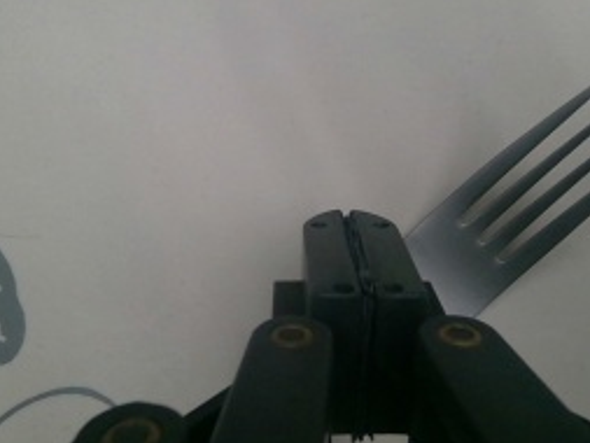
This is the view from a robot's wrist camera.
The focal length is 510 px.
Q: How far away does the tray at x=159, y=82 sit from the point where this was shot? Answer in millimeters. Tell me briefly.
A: The distance from the camera to the tray at x=159, y=82 is 126mm.
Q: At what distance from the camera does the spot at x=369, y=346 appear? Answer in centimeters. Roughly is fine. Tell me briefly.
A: The distance between the lens and the spot at x=369, y=346 is 8cm.
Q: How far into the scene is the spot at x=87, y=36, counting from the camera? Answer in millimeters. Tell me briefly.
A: The depth of the spot at x=87, y=36 is 128mm.
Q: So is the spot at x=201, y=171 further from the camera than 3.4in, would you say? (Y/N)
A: Y
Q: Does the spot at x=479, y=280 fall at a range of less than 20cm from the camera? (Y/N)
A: Y
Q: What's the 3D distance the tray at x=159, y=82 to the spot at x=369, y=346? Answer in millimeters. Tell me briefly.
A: The 3D distance between the tray at x=159, y=82 and the spot at x=369, y=346 comes to 85mm.
